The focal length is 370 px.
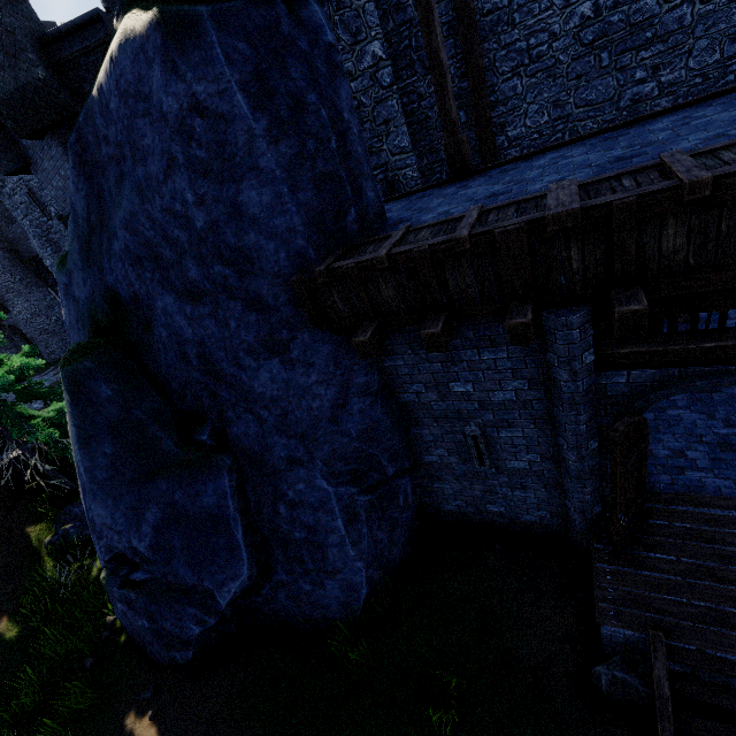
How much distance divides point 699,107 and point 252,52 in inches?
248

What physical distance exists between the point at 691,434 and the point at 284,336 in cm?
740

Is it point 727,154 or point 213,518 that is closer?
point 727,154

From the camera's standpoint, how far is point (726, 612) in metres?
4.59

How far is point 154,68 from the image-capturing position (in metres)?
5.16

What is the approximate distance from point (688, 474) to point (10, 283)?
150ft

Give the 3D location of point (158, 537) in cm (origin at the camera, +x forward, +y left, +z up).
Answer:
(655, 374, -302)

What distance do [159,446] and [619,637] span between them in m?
7.54

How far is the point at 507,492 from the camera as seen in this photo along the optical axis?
658 centimetres

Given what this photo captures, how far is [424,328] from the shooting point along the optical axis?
4.54 m

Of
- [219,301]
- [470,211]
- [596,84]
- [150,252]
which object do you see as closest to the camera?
[470,211]

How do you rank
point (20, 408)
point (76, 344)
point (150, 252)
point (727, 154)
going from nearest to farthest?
point (727, 154), point (150, 252), point (76, 344), point (20, 408)

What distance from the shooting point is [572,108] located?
839cm

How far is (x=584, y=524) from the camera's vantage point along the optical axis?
19.9 feet

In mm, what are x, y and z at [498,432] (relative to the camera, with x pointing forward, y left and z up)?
(5773, -2048, -1019)

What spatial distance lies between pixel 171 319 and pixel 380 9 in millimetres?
8637

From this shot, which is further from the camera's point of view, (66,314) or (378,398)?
(66,314)

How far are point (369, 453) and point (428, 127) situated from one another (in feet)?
28.1

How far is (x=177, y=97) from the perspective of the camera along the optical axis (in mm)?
5184

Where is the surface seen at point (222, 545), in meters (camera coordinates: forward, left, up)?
(6.50, 2.57, -3.14)

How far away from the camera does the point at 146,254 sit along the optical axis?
6.28 meters

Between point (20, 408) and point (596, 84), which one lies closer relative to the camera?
point (596, 84)

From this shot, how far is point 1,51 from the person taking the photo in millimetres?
6754
